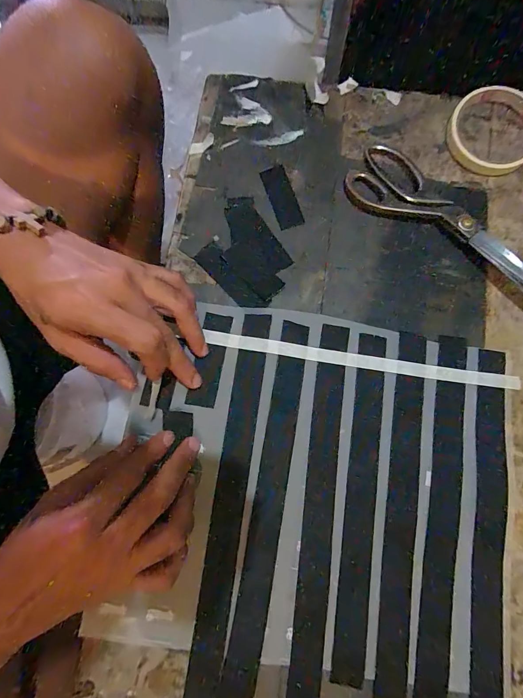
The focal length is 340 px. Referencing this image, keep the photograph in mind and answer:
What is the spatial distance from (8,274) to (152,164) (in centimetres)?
22.4

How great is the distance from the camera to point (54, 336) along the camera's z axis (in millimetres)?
256

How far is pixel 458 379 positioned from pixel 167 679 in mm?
335

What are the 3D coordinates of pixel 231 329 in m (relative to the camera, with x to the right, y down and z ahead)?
(-0.027, -0.018, 0.313)

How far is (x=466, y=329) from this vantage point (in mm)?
314

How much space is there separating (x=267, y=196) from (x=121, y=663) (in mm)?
414

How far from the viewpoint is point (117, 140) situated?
1.230ft

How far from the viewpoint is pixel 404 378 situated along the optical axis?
307 millimetres

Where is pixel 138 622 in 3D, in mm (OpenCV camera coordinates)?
(-93, 208, 263)

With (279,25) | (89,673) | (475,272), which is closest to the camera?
(89,673)

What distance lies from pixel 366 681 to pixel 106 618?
202 millimetres

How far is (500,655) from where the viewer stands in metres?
0.261

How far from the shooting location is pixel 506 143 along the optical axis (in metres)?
0.347

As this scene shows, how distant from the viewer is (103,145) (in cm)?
37.8

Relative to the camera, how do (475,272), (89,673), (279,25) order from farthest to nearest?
(279,25), (475,272), (89,673)

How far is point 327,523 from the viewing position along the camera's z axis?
29.6 cm

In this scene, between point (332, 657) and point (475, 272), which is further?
point (475, 272)

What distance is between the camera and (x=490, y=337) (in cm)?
31.4

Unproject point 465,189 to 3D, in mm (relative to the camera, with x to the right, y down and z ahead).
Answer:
(208, -163, 342)

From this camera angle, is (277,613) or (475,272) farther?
(475,272)

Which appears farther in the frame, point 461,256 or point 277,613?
point 461,256

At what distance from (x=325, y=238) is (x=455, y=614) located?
1.119 ft

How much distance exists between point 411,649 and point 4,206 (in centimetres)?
45.3
